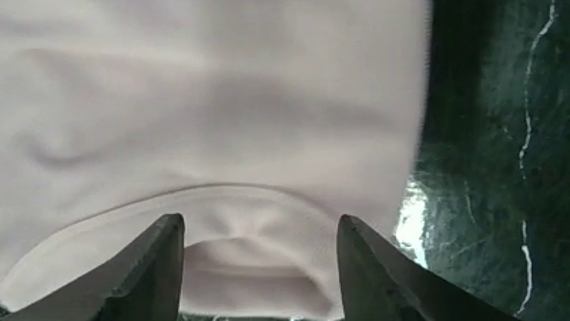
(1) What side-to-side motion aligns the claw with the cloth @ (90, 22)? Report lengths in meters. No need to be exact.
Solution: Looks like 0.07 m left.
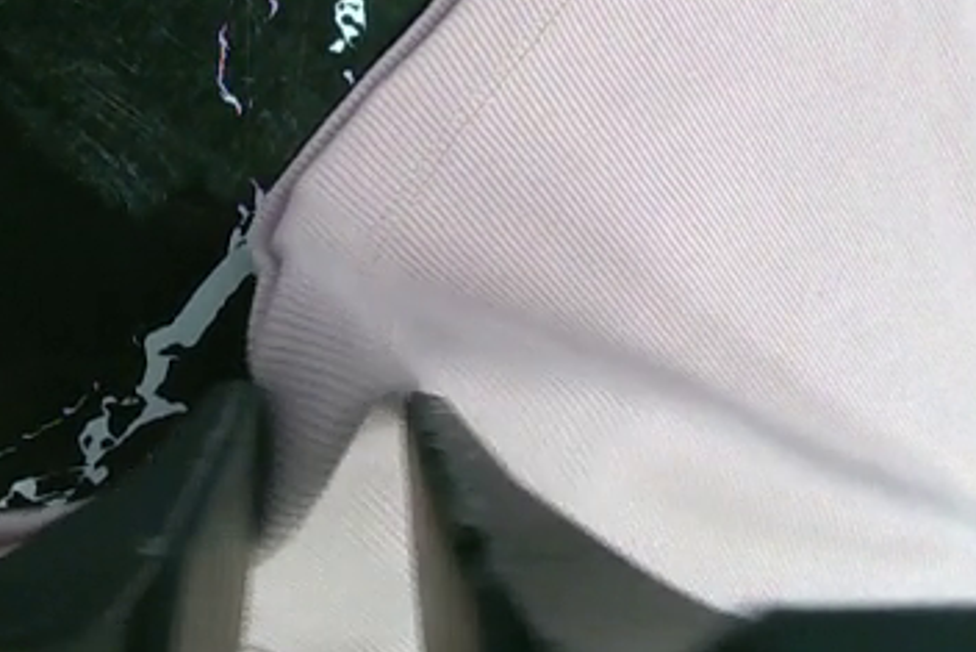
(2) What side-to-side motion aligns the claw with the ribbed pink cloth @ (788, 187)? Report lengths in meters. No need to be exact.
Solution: Looks like 0.10 m right.
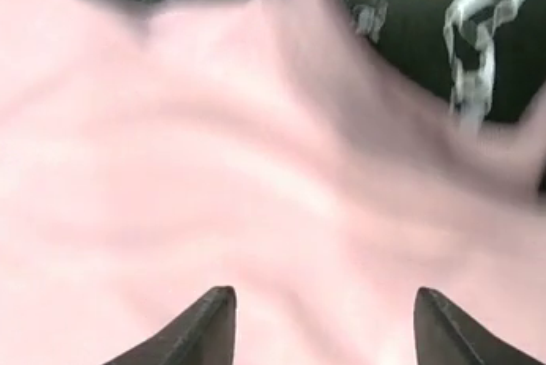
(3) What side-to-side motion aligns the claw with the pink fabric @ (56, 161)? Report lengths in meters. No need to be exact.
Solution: Looks like 0.14 m left.
